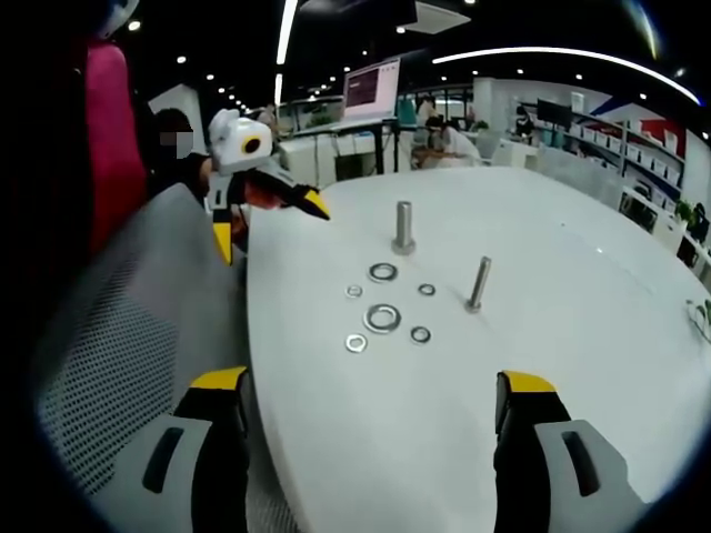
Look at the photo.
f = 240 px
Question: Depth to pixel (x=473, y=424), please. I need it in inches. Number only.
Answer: 5.1

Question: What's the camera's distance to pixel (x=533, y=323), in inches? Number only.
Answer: 7.6

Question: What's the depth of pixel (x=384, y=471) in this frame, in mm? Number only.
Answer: 112

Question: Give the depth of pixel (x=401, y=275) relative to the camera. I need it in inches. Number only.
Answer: 10.7

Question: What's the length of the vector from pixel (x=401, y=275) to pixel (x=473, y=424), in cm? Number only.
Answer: 18.1

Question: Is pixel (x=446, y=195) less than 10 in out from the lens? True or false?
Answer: false

